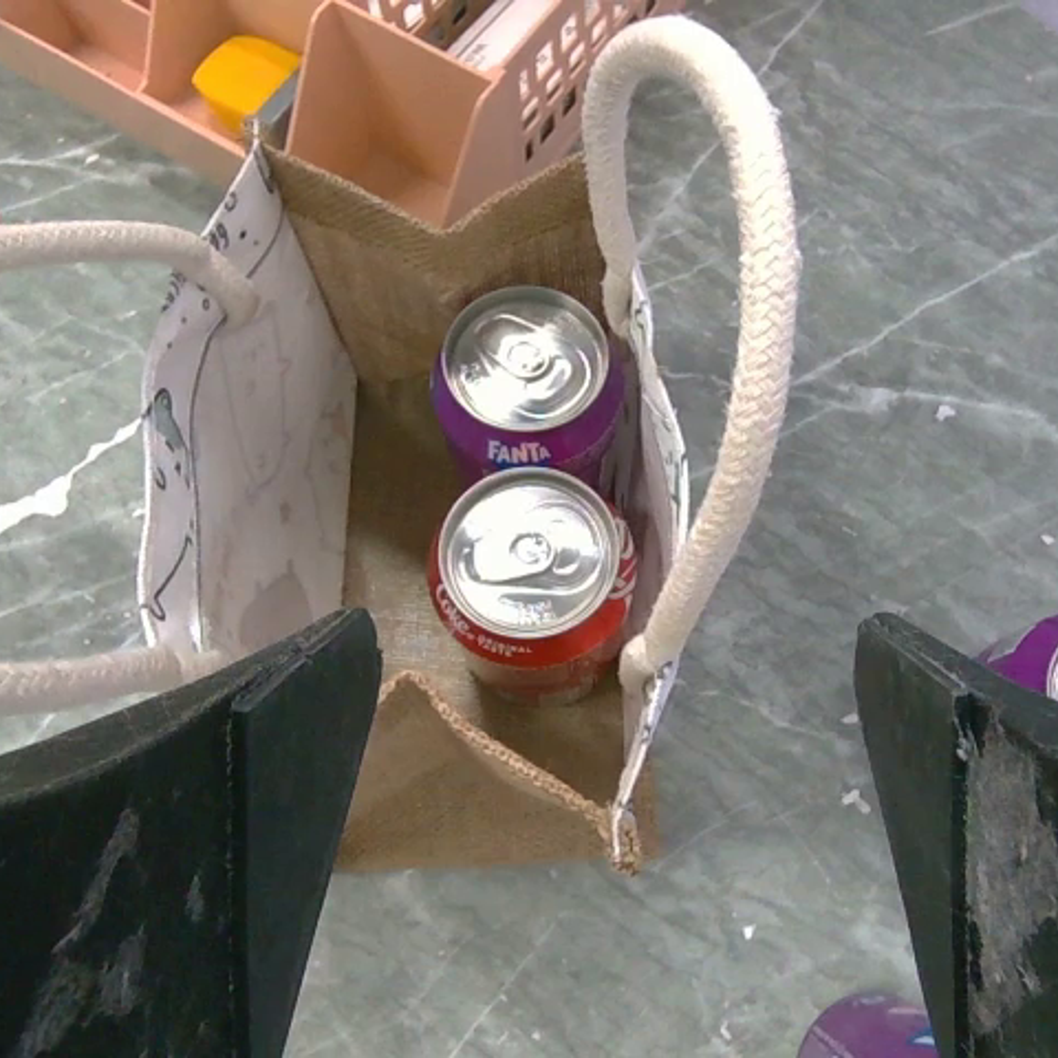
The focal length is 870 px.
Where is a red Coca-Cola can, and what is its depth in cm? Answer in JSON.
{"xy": [532, 571], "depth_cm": 25.7}
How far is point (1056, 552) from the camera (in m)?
0.400
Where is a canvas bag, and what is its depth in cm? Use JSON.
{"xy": [303, 486], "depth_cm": 33.7}
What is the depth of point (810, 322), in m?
0.430
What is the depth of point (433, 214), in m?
0.430
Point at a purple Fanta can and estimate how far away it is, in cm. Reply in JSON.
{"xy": [527, 375], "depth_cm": 27.9}
